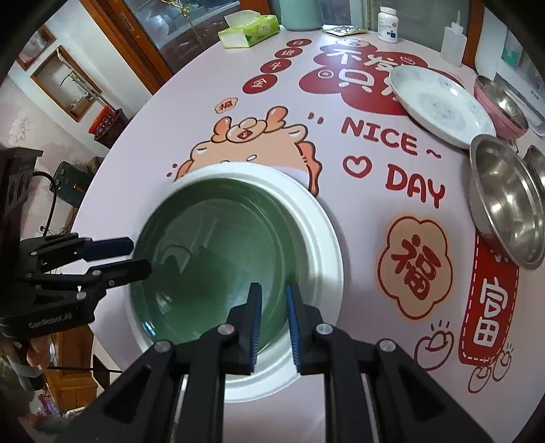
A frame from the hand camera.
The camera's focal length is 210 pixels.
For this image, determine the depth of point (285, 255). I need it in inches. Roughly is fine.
6
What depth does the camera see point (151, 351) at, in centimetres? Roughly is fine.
6
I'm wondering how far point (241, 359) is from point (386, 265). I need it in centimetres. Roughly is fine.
14
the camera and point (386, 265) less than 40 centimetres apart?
yes
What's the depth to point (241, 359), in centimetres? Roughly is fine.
7
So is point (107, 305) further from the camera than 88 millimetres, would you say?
yes
